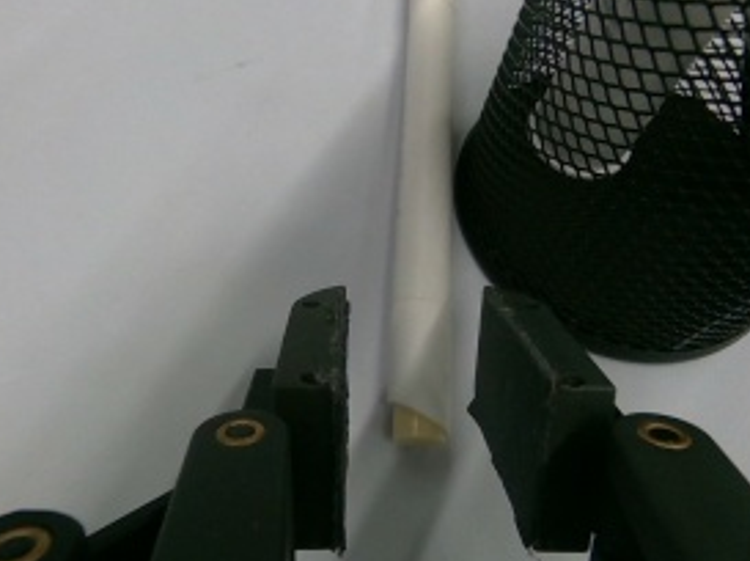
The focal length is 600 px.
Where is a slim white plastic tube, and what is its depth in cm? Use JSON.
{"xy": [421, 400], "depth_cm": 11.6}
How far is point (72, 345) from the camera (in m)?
0.128
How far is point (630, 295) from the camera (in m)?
0.119
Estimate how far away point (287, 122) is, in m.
0.157
